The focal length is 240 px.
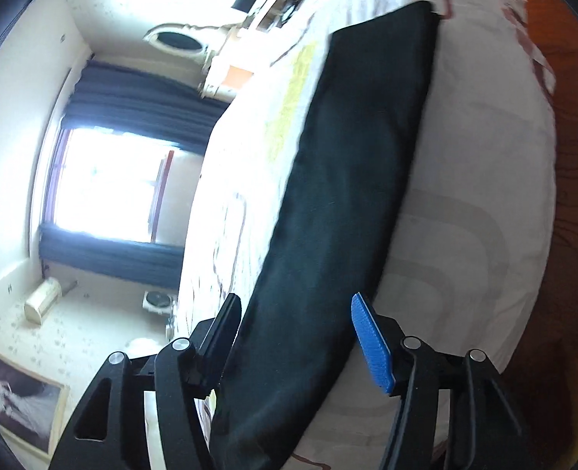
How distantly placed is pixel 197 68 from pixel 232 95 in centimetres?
77.0

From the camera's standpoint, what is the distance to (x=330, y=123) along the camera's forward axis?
21.6cm

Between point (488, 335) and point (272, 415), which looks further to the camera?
point (272, 415)

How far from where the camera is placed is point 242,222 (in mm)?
426

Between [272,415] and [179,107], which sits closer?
[272,415]

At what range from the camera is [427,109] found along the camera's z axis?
0.445 feet

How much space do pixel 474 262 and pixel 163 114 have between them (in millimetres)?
3358

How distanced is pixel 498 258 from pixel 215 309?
1.789 ft

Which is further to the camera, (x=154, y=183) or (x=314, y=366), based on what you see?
(x=154, y=183)

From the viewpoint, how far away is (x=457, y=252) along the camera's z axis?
108 millimetres

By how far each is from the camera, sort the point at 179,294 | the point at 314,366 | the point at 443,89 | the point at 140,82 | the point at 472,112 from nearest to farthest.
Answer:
1. the point at 472,112
2. the point at 443,89
3. the point at 314,366
4. the point at 179,294
5. the point at 140,82

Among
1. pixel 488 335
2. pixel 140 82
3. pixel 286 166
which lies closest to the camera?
pixel 488 335

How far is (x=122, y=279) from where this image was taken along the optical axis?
2.614m

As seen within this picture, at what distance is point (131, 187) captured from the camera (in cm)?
273.1

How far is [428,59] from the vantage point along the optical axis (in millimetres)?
129

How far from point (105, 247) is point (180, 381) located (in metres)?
3.393

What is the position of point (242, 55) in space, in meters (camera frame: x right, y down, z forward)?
(-0.455, -1.673, 1.706)

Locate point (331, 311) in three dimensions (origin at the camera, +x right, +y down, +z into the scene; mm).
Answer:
(33, 60, 176)

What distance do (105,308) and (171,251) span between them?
123.2 centimetres

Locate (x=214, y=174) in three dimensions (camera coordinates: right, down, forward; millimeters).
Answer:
(-308, -248, 917)

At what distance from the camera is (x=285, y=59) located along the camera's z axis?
44.3 cm

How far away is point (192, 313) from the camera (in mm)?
864

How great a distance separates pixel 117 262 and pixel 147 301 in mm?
715
